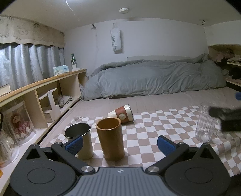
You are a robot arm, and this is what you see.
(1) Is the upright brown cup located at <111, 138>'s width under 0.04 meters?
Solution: Nope
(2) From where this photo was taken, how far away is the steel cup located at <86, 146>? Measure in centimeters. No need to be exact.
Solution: ~31 centimeters
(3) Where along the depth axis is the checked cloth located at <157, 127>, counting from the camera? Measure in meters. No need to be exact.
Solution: ~0.45 meters
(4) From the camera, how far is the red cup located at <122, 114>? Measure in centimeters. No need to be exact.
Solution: ~49 centimeters
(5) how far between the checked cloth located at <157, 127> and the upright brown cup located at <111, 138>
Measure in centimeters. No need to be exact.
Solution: ~24 centimeters
